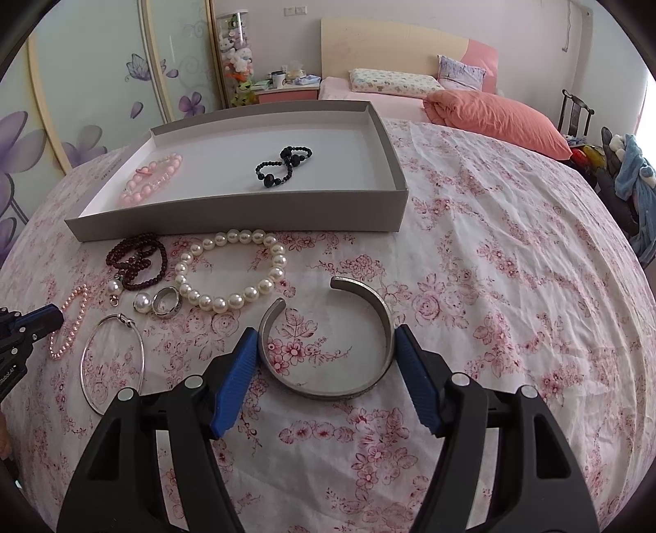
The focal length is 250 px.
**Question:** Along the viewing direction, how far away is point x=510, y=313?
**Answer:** 0.125 m

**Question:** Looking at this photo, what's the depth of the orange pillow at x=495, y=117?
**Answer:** 0.734 m

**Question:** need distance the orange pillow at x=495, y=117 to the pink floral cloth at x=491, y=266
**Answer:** 1.030 m

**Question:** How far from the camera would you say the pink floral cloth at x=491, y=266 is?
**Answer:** 0.147 m

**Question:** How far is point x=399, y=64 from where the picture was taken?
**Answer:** 1.427 m

